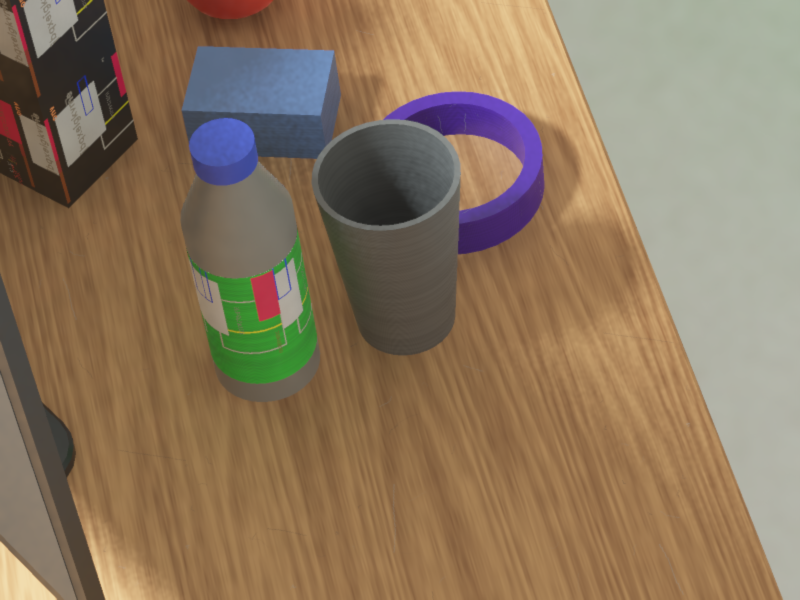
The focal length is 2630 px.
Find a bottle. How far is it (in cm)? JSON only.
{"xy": [247, 267], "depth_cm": 122.8}
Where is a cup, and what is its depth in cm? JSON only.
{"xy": [401, 258], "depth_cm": 124.8}
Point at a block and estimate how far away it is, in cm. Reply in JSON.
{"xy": [267, 96], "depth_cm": 139.4}
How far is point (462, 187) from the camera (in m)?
1.39
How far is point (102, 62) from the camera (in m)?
1.37
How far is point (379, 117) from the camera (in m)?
1.42
